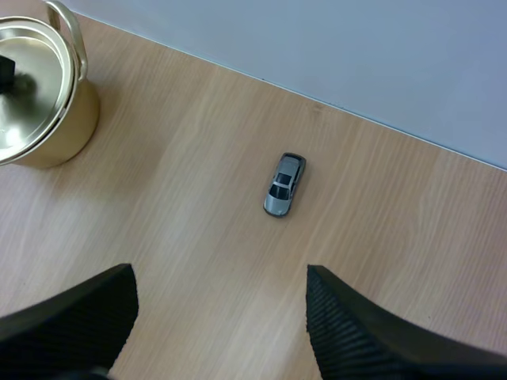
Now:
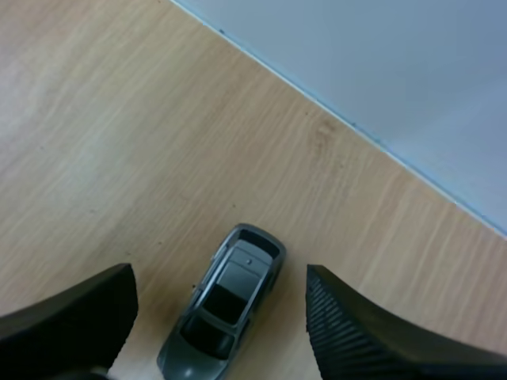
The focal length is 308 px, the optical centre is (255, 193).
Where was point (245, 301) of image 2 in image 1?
[290, 176]
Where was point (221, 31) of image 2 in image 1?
[263, 79]
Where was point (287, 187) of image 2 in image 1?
[304, 137]
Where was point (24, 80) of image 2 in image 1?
[191, 120]
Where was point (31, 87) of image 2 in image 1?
[194, 122]
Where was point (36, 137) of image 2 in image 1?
[200, 140]
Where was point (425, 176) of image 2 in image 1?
[368, 118]
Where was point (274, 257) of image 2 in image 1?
[299, 160]
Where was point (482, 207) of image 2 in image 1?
[397, 124]
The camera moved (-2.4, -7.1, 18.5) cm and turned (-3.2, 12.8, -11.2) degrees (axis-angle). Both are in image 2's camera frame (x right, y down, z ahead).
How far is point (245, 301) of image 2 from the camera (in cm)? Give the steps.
In image 1: (290, 176)
Lens distortion: small
With the camera's turn undone = (290, 176) rotated by (3.2, -12.8, 11.2) degrees = (226, 159)
Parallax in y = 159 - 301 = -142 px
Pixels from centre = 159 - 193 = -34 px
Depth = (focal length * move down - pixels from centre * move ahead) / parallax = (308 * (-7.1) - (-34) * 18.5) / (-142) = (-2186.8 - (-629)) / (-142) = -1557.8 / (-142) = 11.0 cm
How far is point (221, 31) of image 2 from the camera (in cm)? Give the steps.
In image 1: (263, 79)
Lens distortion: small
With the camera's turn undone = (263, 79) rotated by (3.2, -12.8, 11.2) degrees = (218, 55)
Parallax in y = 55 - 31 = 24 px
Pixels from centre = 55 - 193 = -138 px
Depth = (focal length * move down - pixels from centre * move ahead) / parallax = (308 * (-7.1) - (-138) * 18.5) / 24 = (-2186.8 - (-2553)) / 24 = 366.2 / 24 = 15.3 cm
